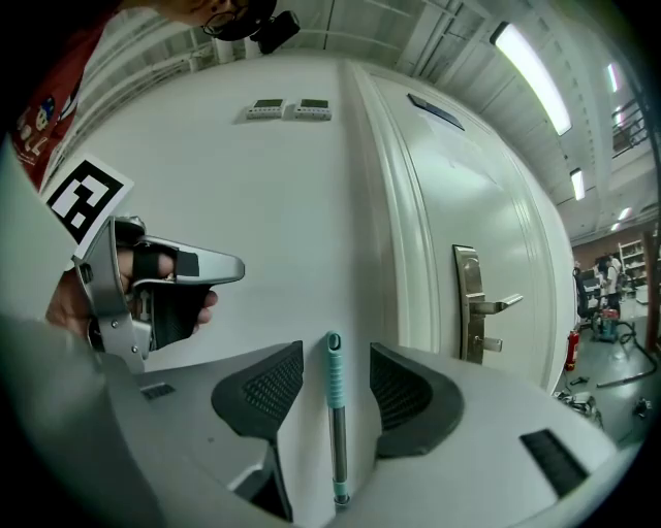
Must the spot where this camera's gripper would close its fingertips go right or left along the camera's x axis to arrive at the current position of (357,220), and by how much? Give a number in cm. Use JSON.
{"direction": "right", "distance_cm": 4.6}

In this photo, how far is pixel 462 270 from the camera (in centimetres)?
26.1

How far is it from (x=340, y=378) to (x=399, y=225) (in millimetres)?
229

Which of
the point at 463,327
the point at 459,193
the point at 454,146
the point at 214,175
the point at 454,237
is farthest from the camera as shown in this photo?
the point at 454,146

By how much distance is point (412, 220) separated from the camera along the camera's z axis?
9.45 inches

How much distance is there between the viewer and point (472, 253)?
274 millimetres

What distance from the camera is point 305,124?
10.64 inches

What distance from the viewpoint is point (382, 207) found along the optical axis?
0.230 meters

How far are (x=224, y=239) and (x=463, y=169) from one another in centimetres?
63.6

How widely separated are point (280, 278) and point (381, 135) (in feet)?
1.123

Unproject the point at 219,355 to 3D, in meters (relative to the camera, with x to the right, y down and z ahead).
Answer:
(-0.151, 0.122, 0.163)

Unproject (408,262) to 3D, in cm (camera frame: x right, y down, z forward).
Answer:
(10.8, -0.2, 21.1)

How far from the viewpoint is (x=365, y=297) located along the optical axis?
0.712ft

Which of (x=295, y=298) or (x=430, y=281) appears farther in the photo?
(x=430, y=281)

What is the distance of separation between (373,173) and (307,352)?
12.03 inches

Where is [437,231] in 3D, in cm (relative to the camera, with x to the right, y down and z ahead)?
(20.7, -6.5, 27.4)

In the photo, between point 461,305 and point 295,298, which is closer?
point 295,298

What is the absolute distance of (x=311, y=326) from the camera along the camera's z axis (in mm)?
196

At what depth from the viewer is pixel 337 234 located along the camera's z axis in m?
0.229

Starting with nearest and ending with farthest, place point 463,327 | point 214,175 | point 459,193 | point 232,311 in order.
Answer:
point 232,311 < point 214,175 < point 463,327 < point 459,193

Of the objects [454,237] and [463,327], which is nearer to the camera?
[463,327]

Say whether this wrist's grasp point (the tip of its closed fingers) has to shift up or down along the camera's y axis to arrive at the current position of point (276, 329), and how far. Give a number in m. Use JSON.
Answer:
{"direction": "down", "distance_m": 0.032}

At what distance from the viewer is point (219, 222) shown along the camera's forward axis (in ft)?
0.652

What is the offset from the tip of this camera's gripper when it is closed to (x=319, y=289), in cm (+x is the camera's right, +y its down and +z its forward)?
(-1.2, -1.9, 10.2)

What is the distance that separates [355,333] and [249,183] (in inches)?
11.20

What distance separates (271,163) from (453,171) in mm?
471

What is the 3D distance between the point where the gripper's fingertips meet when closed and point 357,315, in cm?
11.3
